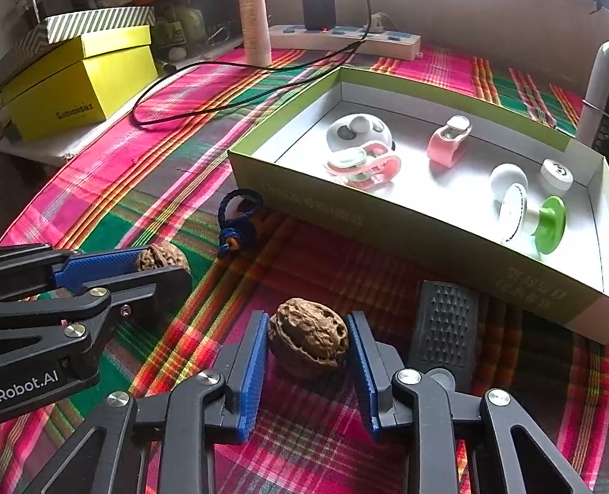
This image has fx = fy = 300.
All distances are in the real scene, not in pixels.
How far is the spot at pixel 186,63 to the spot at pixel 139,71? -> 9 cm.
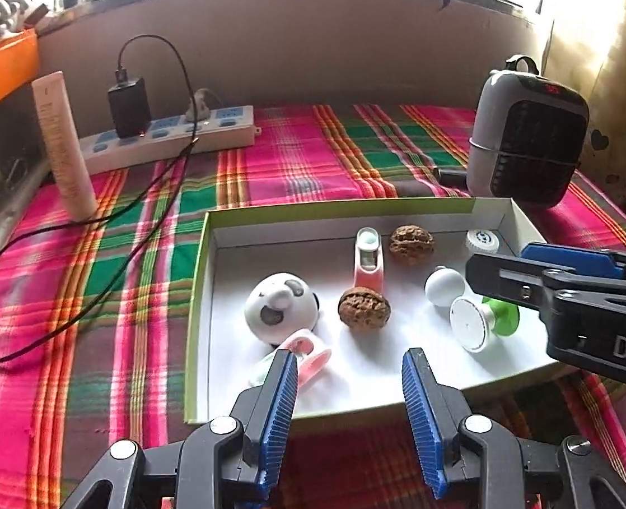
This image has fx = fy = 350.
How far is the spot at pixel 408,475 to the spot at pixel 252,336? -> 12 cm.
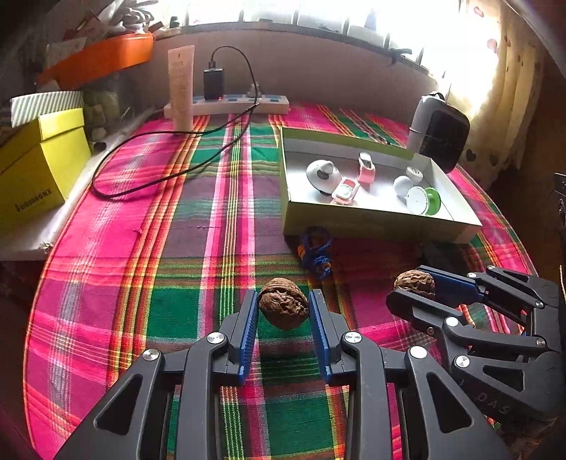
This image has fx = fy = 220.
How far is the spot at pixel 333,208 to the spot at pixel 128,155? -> 29 cm.
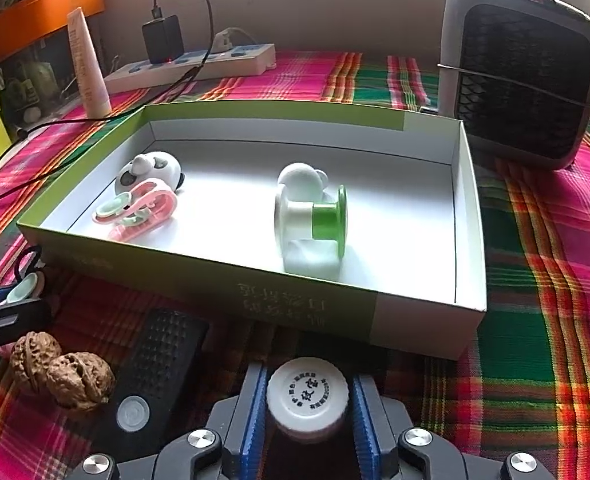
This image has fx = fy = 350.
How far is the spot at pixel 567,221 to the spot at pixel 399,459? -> 20 cm.
